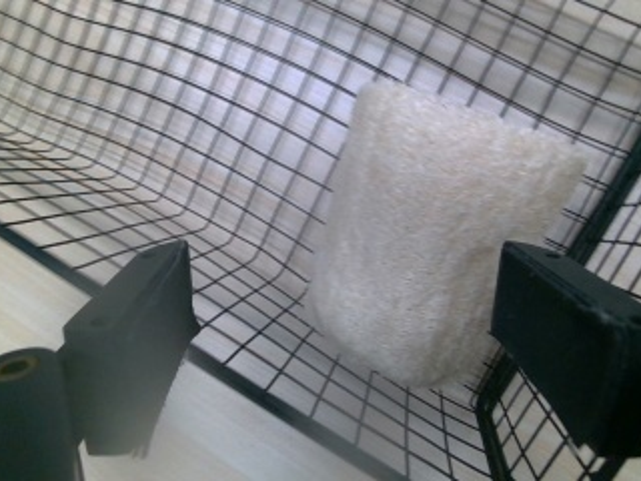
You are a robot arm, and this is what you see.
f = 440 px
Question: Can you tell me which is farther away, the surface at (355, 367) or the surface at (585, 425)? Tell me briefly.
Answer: The surface at (355, 367) lies farther out.

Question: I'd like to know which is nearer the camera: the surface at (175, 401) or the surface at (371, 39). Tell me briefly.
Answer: That's the surface at (371, 39).

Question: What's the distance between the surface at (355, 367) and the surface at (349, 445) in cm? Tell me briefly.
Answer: 8.0 cm or so.

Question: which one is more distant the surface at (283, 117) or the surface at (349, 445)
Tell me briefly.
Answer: The surface at (283, 117).

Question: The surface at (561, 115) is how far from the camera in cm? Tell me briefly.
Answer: Looks like 16.0 cm.

